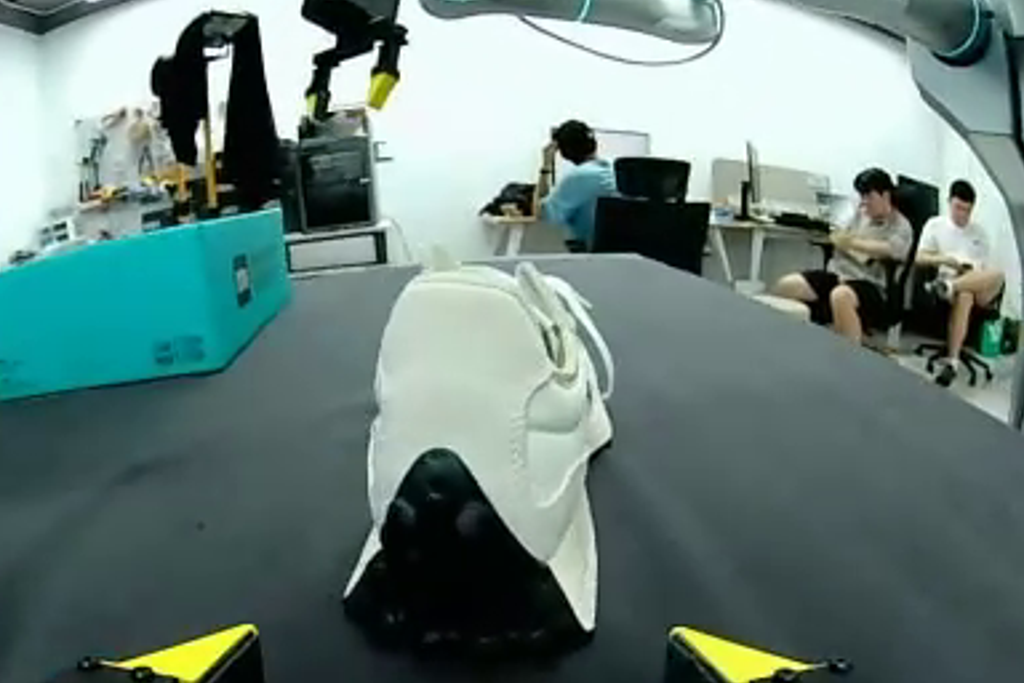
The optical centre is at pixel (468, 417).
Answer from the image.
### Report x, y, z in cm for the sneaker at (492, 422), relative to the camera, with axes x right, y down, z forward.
[0.7, 0.0, 14.9]

